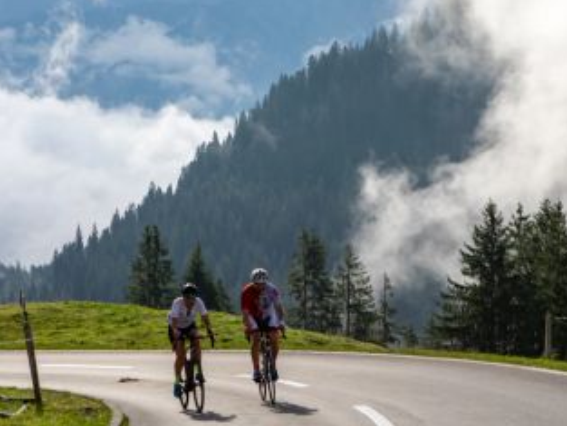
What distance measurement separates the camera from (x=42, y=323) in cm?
4722

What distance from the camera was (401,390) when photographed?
19.8 metres

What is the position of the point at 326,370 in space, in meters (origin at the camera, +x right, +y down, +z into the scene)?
(1.10, 3.98, 25.62)

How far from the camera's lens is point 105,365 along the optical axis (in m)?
30.7

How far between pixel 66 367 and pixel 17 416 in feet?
46.3

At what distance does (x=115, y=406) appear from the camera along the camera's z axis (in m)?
19.0

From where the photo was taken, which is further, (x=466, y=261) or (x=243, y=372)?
(x=466, y=261)

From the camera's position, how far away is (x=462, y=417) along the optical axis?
1521 centimetres

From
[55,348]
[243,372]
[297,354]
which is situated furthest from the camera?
[55,348]

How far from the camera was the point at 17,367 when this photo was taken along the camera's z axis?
3116 centimetres

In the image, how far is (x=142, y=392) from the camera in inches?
899

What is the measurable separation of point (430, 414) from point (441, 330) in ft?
209

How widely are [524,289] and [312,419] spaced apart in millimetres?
64957

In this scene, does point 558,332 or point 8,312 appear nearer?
point 8,312

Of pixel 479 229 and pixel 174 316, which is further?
pixel 479 229

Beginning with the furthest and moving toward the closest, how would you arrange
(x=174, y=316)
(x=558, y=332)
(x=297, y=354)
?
(x=558, y=332)
(x=297, y=354)
(x=174, y=316)

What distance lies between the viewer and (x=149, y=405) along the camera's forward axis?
2006 cm

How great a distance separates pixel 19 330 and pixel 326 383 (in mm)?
26011

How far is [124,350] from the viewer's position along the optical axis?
1450 inches

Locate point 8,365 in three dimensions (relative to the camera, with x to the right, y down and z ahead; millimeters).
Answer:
(-8475, 4704, 31892)

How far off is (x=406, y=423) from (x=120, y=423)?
4587mm

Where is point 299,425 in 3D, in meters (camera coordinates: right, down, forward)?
(0.25, 3.24, 15.51)

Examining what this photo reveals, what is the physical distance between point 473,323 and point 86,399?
60.1 m
